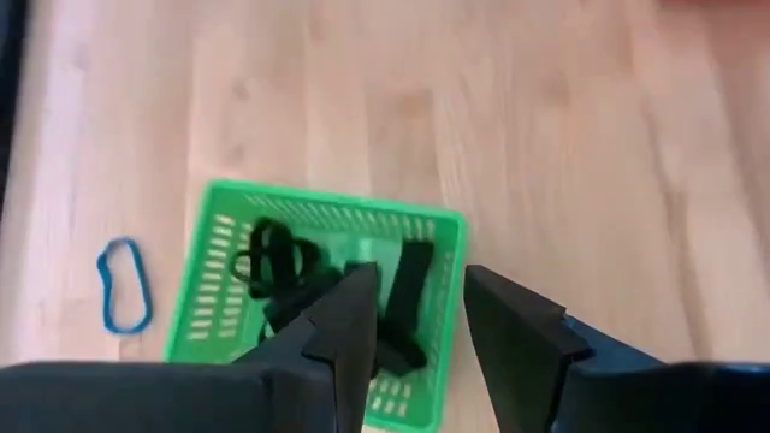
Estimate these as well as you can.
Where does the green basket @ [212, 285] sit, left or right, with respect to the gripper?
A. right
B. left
B.
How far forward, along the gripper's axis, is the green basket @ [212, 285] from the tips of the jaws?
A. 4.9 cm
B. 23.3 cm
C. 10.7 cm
C.
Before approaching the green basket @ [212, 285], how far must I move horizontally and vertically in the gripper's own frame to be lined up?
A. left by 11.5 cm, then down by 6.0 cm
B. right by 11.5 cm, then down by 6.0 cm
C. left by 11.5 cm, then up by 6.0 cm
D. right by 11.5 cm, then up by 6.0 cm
A.
